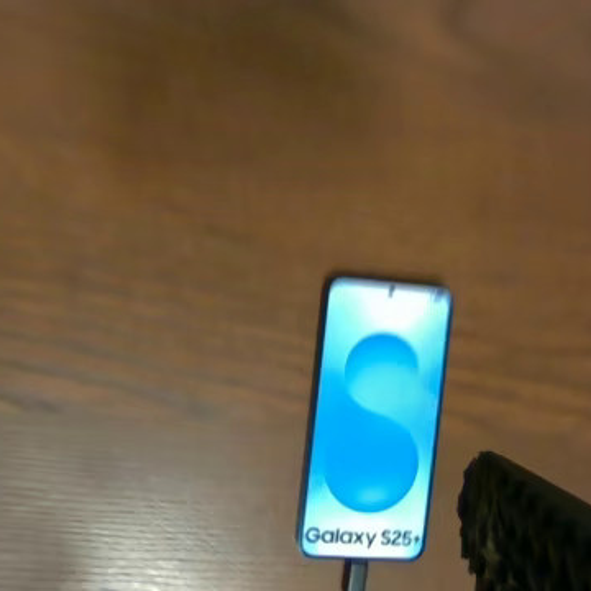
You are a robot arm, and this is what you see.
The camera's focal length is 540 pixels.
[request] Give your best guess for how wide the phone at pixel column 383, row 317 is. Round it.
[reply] About 3 in.
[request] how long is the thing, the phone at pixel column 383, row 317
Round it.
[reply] About 6 in.
